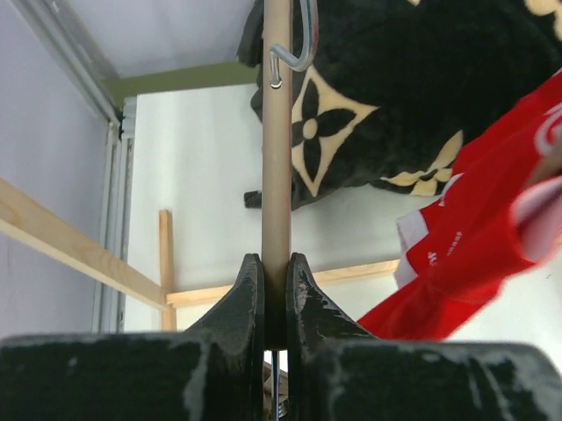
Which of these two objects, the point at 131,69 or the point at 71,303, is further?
the point at 131,69

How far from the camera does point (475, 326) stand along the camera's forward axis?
50.6cm

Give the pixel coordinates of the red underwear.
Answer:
[477, 238]

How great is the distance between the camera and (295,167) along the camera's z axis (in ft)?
1.620

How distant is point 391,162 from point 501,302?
250 millimetres

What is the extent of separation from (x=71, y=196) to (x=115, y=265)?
0.259m

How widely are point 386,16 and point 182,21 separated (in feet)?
1.082

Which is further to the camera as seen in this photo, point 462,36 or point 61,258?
point 462,36

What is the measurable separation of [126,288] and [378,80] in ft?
1.174

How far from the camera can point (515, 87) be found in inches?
17.42

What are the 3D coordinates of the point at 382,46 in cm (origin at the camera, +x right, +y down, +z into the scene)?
(11.9, -19.3, 44.4)

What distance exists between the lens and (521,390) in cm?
3.2

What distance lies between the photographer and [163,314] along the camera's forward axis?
0.499 metres

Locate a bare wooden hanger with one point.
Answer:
(276,175)

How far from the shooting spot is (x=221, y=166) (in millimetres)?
609

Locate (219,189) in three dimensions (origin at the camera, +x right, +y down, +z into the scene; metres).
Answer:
(-0.097, -0.034, 0.594)

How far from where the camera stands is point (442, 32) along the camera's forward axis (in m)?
0.441

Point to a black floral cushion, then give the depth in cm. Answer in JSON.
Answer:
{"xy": [397, 88], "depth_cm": 44.0}

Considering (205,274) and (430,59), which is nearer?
(430,59)

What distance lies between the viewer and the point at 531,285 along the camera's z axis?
52.6 centimetres
